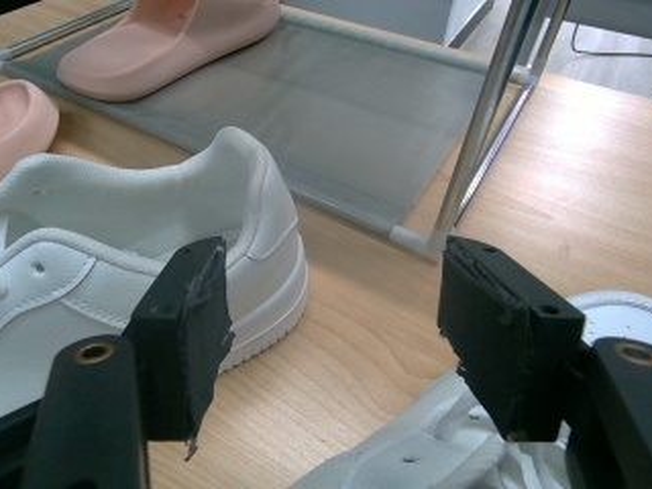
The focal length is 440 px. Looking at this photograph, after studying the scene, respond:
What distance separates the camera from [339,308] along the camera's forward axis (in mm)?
258

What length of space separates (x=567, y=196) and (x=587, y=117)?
0.117 meters

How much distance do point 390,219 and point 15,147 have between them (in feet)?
0.895

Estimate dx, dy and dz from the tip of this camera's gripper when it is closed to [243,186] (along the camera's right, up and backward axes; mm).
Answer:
(-41, 34, -97)

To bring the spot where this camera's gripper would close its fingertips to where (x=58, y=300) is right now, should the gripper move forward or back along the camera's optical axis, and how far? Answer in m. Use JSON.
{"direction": "forward", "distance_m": 0.038}

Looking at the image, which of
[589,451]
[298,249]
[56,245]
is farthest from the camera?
[298,249]

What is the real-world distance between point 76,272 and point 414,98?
337mm

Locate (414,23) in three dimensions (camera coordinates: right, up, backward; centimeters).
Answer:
(33.3, 84.0, -169.9)

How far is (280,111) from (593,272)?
10.52 inches

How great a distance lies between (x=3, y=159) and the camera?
300 mm

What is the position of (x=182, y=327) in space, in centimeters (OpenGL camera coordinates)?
(-2.3, -1.3, -7.1)

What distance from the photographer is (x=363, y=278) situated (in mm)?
273

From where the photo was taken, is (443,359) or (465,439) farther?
(443,359)

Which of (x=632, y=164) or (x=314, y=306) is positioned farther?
(x=632, y=164)

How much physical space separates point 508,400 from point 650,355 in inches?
0.87

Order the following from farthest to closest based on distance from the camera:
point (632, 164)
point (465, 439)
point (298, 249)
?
point (632, 164) > point (298, 249) > point (465, 439)

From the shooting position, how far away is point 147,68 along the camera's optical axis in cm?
38.1

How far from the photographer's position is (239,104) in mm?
392

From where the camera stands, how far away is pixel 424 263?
0.930 feet

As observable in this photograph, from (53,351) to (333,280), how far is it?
156 mm

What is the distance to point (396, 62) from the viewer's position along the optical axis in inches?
17.76

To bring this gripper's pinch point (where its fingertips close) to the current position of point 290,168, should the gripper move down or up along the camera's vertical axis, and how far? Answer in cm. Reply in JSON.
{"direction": "up", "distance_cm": 6.5}

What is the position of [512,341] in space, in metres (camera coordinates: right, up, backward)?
(0.031, -0.016, -0.077)

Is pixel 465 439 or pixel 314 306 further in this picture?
pixel 314 306

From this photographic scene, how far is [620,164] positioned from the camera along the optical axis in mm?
360

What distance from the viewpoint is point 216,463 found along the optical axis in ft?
0.652

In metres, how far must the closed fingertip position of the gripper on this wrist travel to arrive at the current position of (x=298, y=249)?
0.117
